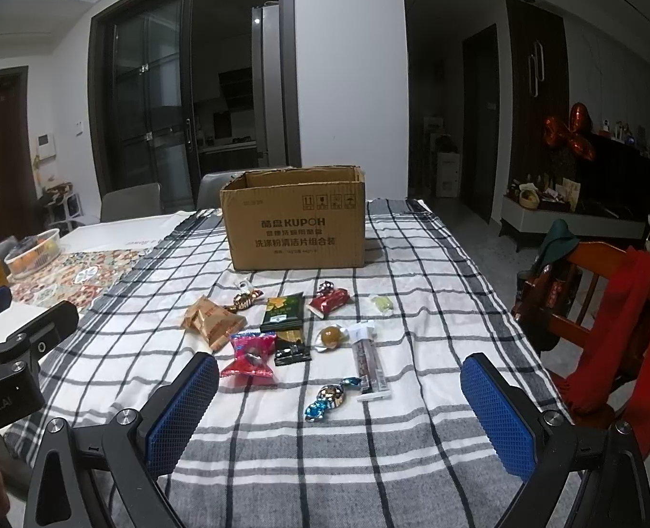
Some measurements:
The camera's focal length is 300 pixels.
The cardboard box at <295, 224> and the checked cloth at <384, 454>: which one is nearer to the camera?
The checked cloth.

Compute the depth difference, pixel <98, 200> minus pixel <255, 291>.
1304 millimetres.

Check: pixel <110, 198> nearer than 600 millimetres to camera? Answer yes or no.
No.

Less than 6000 millimetres from the camera: is that where pixel <228, 120> is? Answer yes or no.
Yes.

